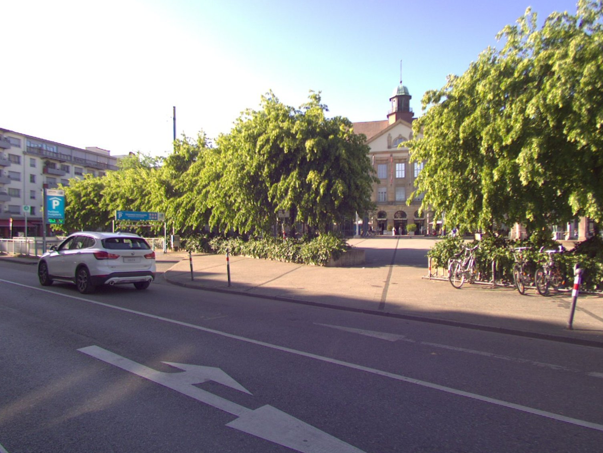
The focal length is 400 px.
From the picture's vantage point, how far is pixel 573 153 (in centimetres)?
1010

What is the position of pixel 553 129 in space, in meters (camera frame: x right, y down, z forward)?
(5.78, -2.17, 9.48)

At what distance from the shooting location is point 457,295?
34.3 feet

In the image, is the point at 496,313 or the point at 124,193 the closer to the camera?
the point at 496,313

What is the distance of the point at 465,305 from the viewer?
358 inches

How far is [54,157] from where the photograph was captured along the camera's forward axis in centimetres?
7363

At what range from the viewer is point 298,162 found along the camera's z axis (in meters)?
17.3

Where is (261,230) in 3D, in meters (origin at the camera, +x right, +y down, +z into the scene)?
(-2.05, 0.22, 20.21)

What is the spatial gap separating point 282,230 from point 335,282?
710cm

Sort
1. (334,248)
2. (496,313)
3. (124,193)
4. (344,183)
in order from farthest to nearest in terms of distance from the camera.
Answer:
(124,193) > (344,183) > (334,248) > (496,313)

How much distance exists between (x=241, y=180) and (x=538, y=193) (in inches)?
500

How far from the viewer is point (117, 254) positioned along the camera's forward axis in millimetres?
9264

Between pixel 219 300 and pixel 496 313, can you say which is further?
pixel 219 300

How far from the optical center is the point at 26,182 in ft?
222

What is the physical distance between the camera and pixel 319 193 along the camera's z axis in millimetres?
16761

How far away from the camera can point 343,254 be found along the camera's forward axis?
16.5m

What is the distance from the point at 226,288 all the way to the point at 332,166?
23.9 ft

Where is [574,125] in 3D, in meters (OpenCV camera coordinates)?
(6.37, -2.30, 9.68)

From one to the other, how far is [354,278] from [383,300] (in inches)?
174

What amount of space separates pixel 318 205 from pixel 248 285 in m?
4.77

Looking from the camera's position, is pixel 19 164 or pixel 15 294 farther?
pixel 19 164

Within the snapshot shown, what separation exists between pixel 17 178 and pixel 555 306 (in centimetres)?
7972

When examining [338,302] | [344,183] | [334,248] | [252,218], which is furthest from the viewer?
[252,218]
